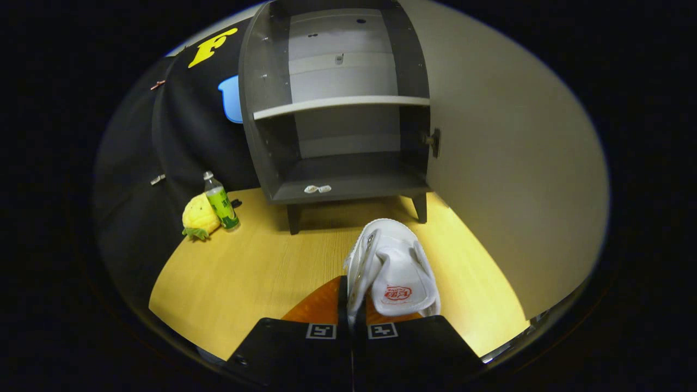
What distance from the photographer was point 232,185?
0.67 meters

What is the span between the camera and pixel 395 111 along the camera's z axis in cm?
49.5

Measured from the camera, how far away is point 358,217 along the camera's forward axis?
0.46 metres

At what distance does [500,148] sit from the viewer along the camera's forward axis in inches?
5.61

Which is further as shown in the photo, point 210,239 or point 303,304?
point 210,239

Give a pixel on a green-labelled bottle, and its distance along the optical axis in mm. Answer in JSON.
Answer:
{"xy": [221, 201], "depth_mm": 389}

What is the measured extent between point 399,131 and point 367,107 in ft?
0.46

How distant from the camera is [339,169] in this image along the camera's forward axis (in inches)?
18.01

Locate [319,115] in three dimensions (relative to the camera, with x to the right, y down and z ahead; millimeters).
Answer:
(-105, -320, 496)

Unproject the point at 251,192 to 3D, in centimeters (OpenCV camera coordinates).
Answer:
(-41.6, -5.0, 64.6)

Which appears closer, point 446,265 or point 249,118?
point 249,118

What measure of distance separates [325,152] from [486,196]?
1.669 ft

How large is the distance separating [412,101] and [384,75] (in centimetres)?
31.0

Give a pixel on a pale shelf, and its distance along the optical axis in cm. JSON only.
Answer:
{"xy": [343, 100], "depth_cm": 24.0}

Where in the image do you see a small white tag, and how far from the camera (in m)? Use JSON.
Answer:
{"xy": [315, 188], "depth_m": 0.367}

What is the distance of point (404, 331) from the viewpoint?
5.8 centimetres

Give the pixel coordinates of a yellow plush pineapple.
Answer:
(199, 217)

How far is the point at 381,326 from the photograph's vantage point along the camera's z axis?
6.4 cm

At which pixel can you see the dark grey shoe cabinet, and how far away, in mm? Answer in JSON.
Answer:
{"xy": [337, 179], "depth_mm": 401}

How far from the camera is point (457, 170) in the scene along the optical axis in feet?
0.80

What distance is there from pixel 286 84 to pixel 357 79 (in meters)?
0.22

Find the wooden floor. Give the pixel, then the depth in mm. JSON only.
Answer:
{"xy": [245, 272], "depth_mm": 317}

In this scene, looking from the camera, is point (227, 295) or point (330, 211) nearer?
point (227, 295)
